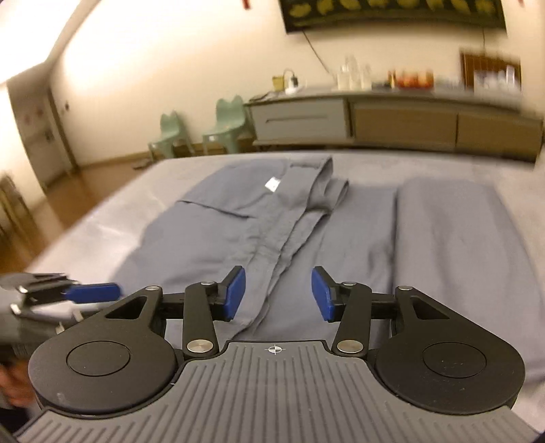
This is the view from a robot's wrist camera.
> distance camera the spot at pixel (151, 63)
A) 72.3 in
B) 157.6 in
A
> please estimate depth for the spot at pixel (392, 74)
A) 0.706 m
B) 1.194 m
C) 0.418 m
B
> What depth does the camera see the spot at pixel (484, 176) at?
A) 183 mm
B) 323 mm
B
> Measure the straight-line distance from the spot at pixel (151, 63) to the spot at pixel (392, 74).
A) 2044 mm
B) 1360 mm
A
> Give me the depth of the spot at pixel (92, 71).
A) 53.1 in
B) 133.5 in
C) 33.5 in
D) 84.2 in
D
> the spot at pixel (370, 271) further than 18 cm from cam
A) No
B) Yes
B
